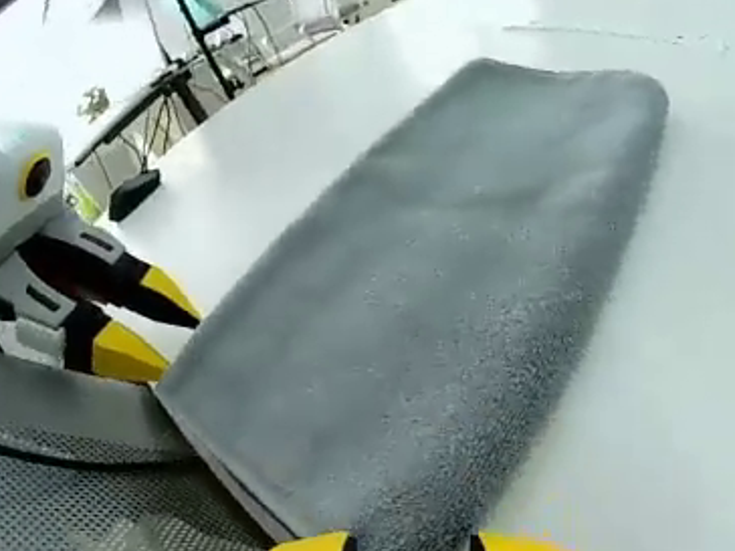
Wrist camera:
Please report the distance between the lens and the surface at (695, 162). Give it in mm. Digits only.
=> 205
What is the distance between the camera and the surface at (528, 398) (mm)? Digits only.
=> 141
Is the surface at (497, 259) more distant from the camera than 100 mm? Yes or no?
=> Yes.
